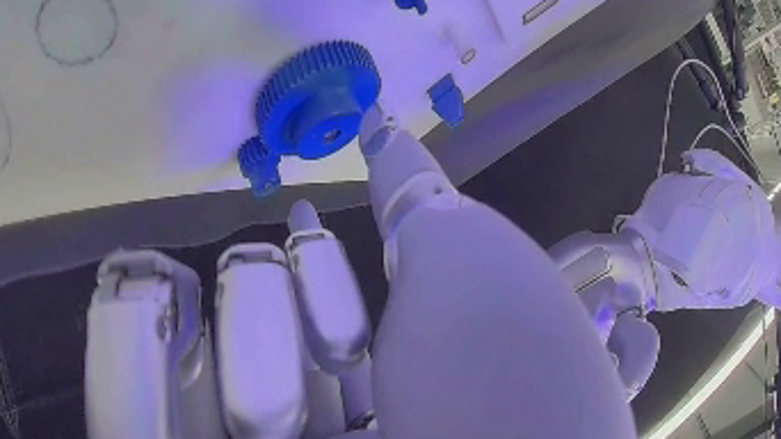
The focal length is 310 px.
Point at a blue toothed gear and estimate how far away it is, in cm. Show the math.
Location: (316, 101)
Edges: (270, 149), (366, 52)
Apparent size = √((366 − 270)² + (149 − 52)²) = 136 px
Physical size ≈ 5.6 cm
Distance from the camera = focal length × physical size / apparent size = 310 × 5.6 / 136 = 12.8 cm
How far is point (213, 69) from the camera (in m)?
0.093
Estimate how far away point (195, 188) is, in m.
0.150
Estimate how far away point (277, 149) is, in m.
0.137
